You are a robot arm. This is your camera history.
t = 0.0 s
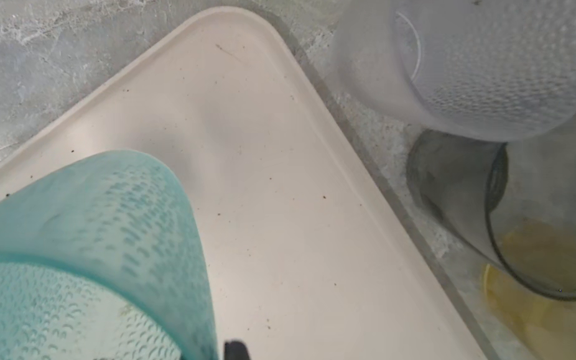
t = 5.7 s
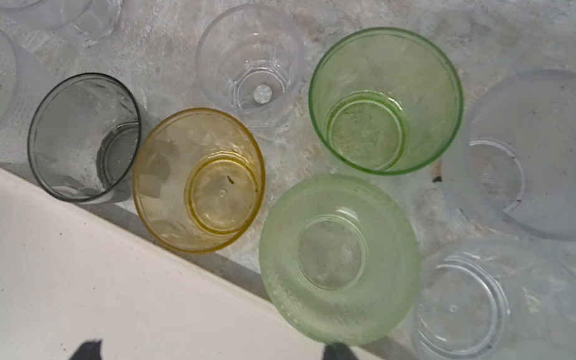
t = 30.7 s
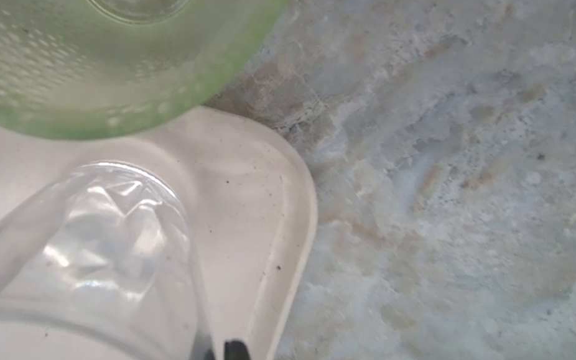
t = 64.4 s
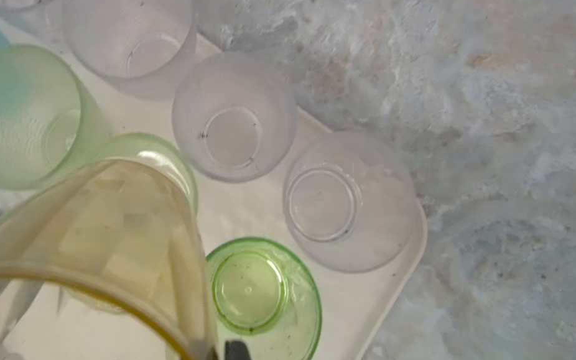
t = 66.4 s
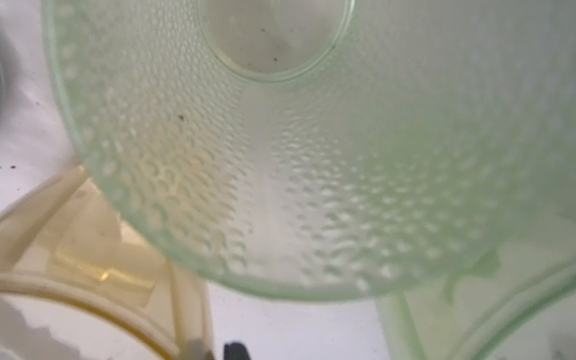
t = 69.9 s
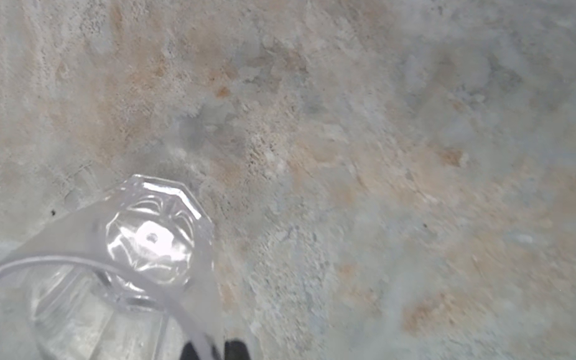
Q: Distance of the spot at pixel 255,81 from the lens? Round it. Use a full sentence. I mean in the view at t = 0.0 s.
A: The spot at pixel 255,81 lies at roughly 0.22 m from the camera.
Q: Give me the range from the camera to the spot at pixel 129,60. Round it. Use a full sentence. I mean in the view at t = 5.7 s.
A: In camera coordinates, the spot at pixel 129,60 has a depth of 0.32 m.
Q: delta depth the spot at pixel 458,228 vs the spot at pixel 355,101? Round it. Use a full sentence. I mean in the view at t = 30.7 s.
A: Relative to the spot at pixel 355,101, the spot at pixel 458,228 is further back by 0.03 m.
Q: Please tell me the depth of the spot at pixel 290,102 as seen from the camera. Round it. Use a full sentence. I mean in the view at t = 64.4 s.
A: Looking through the camera, the spot at pixel 290,102 is about 0.33 m away.
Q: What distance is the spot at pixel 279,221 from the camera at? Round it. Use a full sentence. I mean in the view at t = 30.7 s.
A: The distance from the camera to the spot at pixel 279,221 is 0.16 m.
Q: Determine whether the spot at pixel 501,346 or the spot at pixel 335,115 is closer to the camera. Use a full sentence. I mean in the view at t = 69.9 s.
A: Looking at the spot at pixel 501,346 and the spot at pixel 335,115, what sits nearer the lens is the spot at pixel 335,115.
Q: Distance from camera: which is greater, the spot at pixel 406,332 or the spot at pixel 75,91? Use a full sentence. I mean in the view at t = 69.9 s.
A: Out of the spot at pixel 406,332 and the spot at pixel 75,91, the one further from the camera is the spot at pixel 406,332.
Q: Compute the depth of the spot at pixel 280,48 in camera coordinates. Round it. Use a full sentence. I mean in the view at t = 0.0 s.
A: The camera's distance to the spot at pixel 280,48 comes out to 0.21 m.
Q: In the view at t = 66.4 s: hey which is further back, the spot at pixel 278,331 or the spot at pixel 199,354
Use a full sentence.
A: As for the spot at pixel 278,331 and the spot at pixel 199,354, the farther away is the spot at pixel 278,331.
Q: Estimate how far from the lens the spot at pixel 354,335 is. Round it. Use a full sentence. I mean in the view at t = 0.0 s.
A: The spot at pixel 354,335 appears at a camera distance of 0.26 m.
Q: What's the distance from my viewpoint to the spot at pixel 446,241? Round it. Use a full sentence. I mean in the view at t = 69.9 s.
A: Measured from the camera, the spot at pixel 446,241 is 0.19 m away.
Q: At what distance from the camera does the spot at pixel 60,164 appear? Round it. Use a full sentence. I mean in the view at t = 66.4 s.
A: The scene depth at the spot at pixel 60,164 is 0.13 m.
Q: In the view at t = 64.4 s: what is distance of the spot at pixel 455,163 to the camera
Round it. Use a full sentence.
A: The spot at pixel 455,163 has a depth from the camera of 0.34 m.
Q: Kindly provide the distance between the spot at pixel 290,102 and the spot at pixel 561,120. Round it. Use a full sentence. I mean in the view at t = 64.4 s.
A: distance from the spot at pixel 290,102 to the spot at pixel 561,120 is roughly 0.21 m
